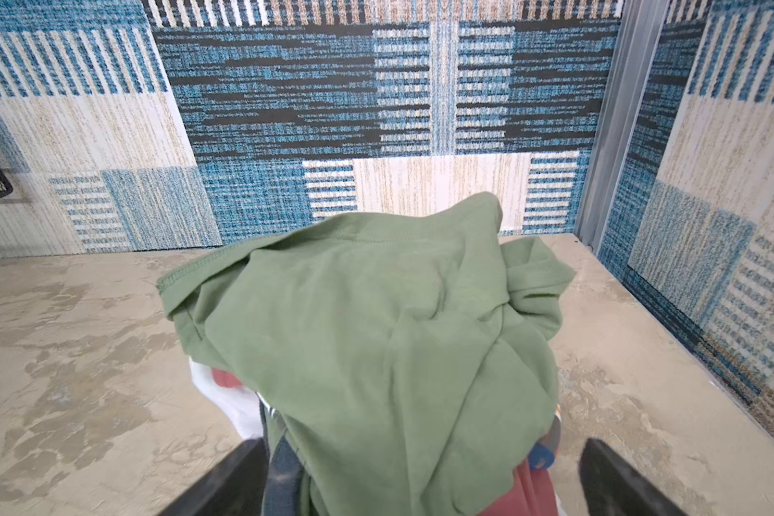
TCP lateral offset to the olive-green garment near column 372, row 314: left: 2.5cm
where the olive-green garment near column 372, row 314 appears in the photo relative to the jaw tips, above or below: above
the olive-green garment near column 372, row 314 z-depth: 17.0cm
